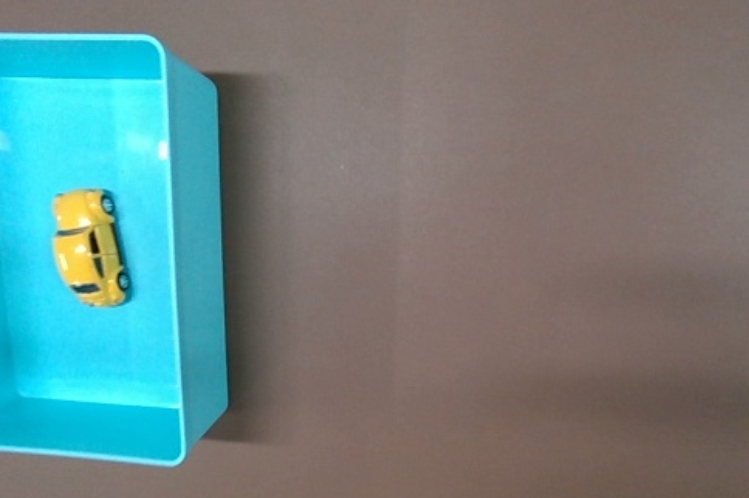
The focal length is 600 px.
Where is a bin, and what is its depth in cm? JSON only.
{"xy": [198, 269], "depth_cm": 49.3}
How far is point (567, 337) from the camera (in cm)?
52.4
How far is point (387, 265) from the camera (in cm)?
52.7
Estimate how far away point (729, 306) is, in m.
0.504
